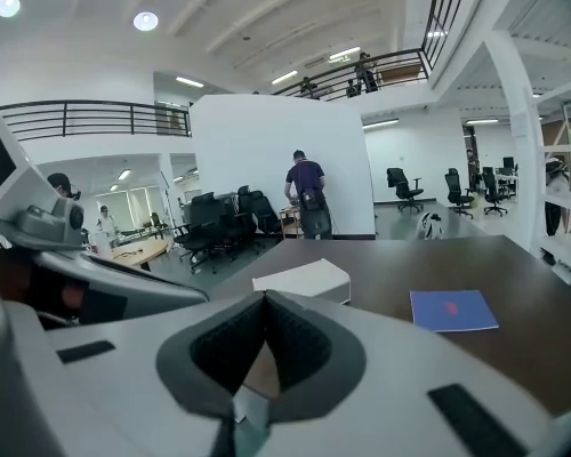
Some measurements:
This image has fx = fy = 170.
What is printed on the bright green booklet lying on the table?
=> The flat booklet-like item on the table is blue, not green, and it has a small reddish mark on it.
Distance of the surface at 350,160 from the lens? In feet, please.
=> 8.2 ft.
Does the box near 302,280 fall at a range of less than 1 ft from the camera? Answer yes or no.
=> No.
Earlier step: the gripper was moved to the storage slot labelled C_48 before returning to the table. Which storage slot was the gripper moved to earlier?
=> The gripper was moved to storage slot C_48.
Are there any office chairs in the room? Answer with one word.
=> Yes
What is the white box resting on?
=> The white box is resting on the dark brown table.
